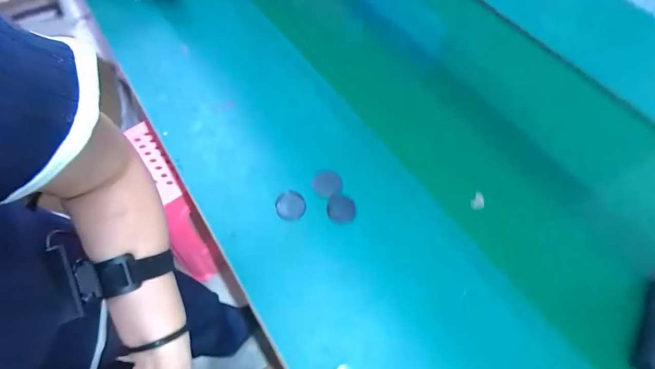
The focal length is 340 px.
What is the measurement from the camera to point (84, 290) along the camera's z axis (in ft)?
1.026

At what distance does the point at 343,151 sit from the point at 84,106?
0.617m

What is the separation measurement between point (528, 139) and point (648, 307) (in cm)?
41.3

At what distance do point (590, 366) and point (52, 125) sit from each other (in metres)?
0.746

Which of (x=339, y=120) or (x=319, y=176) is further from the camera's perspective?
(x=339, y=120)

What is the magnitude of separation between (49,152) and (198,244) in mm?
964

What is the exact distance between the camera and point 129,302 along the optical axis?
317 millimetres

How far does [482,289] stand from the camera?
25.75 inches

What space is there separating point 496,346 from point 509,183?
38.1 cm

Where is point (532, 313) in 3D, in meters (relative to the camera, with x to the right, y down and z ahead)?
(0.366, 0.229, 0.601)

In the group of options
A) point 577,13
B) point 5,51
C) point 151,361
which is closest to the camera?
point 5,51

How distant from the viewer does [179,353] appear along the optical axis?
1.075ft

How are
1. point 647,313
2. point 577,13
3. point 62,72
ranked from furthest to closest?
point 577,13 > point 647,313 > point 62,72

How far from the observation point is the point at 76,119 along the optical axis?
0.216 meters

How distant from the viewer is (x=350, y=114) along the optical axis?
800 millimetres

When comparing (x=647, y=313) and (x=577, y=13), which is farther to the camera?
(x=577, y=13)

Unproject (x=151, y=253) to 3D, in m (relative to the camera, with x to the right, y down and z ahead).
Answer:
(-0.171, 0.067, 0.326)

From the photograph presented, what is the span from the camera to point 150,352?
33.2cm

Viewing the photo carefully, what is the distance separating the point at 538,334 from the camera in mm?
583

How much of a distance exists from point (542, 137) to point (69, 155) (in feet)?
2.926

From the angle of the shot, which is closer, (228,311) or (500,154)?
(500,154)

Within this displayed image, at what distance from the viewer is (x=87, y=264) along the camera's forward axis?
1.070 feet

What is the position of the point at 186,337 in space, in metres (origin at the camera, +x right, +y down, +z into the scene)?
(-0.143, 0.154, 0.341)
